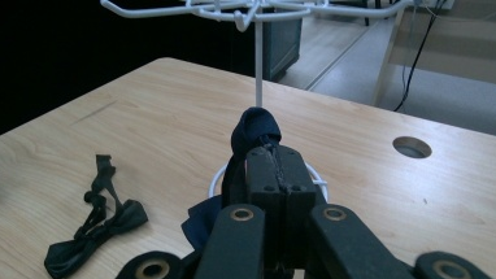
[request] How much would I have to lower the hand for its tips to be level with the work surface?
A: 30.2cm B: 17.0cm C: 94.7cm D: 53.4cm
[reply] B
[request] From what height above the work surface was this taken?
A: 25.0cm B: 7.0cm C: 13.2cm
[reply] A
